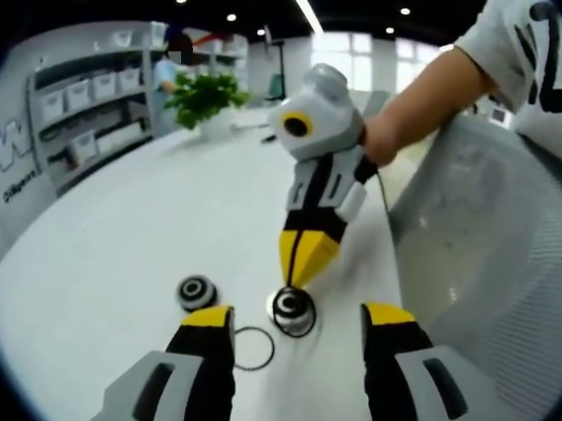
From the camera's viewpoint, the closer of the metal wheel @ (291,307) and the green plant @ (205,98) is the metal wheel.
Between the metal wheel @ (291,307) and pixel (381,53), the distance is 5.193 meters.
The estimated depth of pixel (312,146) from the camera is 0.188 meters.
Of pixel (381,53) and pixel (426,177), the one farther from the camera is pixel (381,53).
